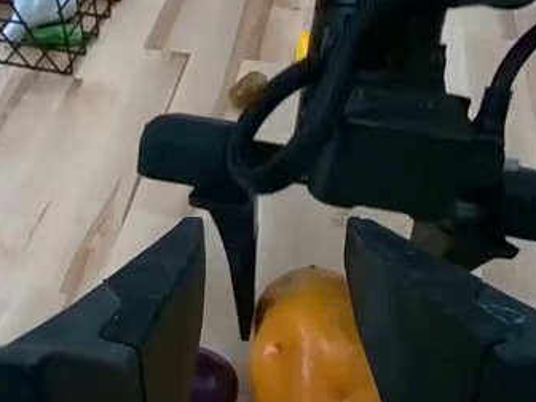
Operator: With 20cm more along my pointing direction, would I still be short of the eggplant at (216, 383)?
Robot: No.
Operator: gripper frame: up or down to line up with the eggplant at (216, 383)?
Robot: Down.
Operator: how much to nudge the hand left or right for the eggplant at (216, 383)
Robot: Left: 1.7cm.
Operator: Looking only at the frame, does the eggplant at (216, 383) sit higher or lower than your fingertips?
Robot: Lower.
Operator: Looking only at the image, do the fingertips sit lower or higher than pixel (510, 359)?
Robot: Higher.
